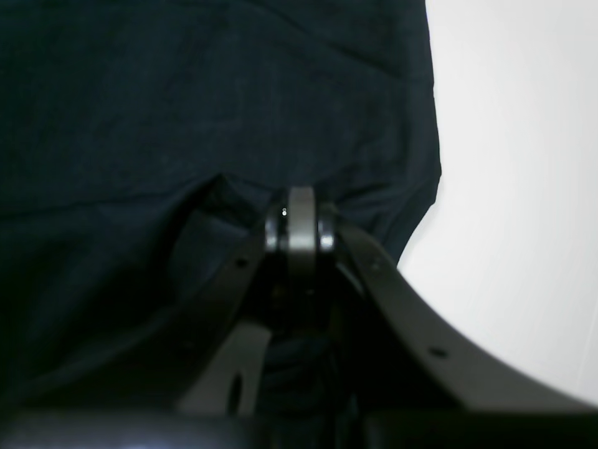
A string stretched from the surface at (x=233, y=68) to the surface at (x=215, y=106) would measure 0.029 metres.
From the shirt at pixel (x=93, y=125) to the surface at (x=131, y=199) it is 0.052 metres.
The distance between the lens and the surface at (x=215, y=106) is 0.230 metres.
